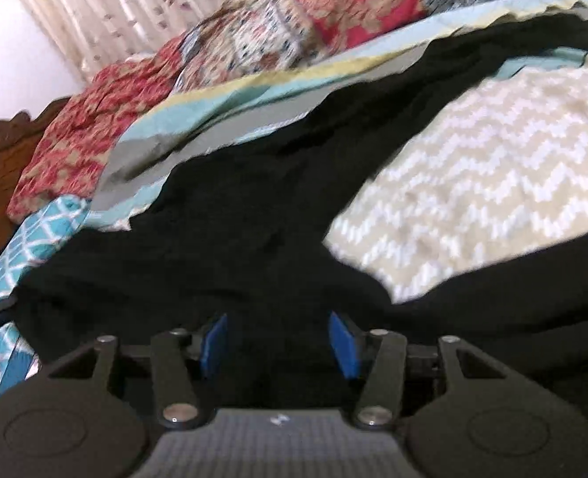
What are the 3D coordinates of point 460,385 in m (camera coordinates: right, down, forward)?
(0.038, 0.033, 0.062)

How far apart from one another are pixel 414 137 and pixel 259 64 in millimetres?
438

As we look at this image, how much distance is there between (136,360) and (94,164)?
3.191 ft

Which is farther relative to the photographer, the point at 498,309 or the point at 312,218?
the point at 312,218

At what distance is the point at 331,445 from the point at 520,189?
214 millimetres

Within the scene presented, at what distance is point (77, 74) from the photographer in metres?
1.22

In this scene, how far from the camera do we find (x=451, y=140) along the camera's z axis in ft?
0.84

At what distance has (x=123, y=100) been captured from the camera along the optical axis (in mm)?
943

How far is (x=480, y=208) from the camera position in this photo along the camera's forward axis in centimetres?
19.1

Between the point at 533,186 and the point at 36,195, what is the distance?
1169 mm

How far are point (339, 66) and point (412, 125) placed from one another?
0.28 meters

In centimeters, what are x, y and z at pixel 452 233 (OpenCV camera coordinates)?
(10.2, -0.3, 19.4)

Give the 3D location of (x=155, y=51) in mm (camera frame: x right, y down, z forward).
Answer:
(-598, -823, 1179)

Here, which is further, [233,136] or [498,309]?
[233,136]

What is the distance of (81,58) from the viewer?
1.17 m

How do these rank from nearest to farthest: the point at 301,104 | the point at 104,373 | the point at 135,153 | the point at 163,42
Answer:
the point at 104,373 → the point at 301,104 → the point at 135,153 → the point at 163,42

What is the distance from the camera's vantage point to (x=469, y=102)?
276 millimetres

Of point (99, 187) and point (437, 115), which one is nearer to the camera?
point (437, 115)

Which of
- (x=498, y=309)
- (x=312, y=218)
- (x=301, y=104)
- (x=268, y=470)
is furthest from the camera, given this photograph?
(x=301, y=104)

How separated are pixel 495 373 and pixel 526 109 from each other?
275 mm

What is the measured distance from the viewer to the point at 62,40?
1.07 meters

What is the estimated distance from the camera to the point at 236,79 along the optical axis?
621mm

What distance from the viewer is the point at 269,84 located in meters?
0.59
